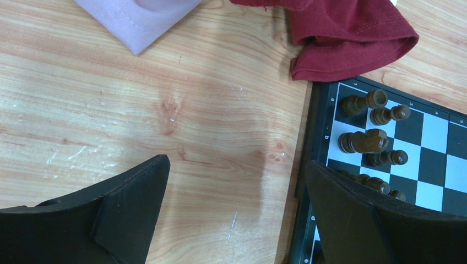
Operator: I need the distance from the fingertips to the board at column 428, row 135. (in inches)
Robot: The Euclidean distance from the gripper fingertips to the board at column 428, row 135 is 7.6 inches.
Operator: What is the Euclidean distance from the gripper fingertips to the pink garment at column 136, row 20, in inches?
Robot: Straight-line range from the fingertips to the pink garment at column 136, row 20: 4.5 inches.
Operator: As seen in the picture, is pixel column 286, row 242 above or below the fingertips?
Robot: In the picture, pixel column 286, row 242 is below the fingertips.
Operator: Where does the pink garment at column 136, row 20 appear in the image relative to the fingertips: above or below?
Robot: In the image, the pink garment at column 136, row 20 is above the fingertips.
